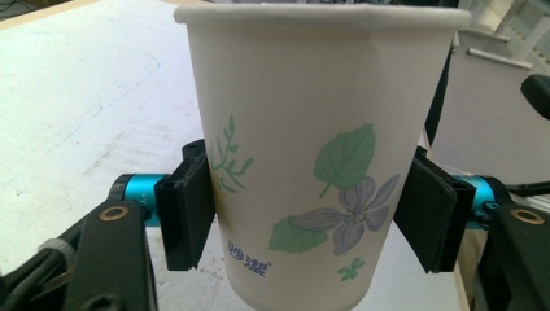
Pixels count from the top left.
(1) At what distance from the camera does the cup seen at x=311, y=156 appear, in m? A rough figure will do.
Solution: Maybe 0.06 m.
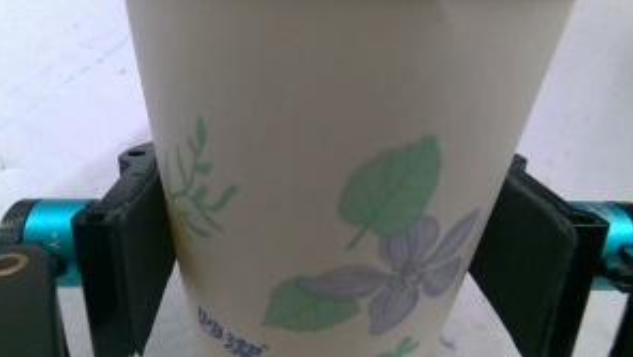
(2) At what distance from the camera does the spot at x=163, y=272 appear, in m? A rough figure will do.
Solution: Maybe 0.09 m.
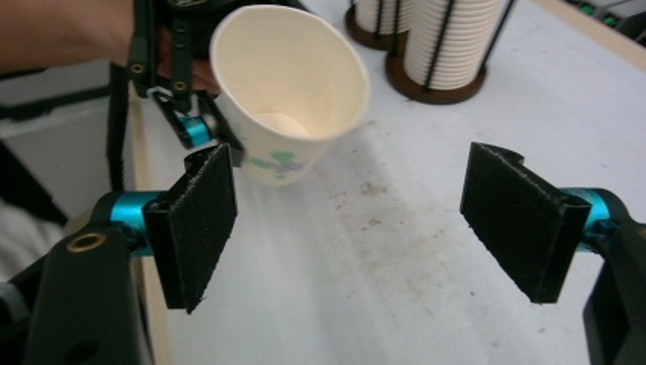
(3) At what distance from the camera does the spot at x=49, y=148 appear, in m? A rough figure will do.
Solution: Maybe 1.22 m.
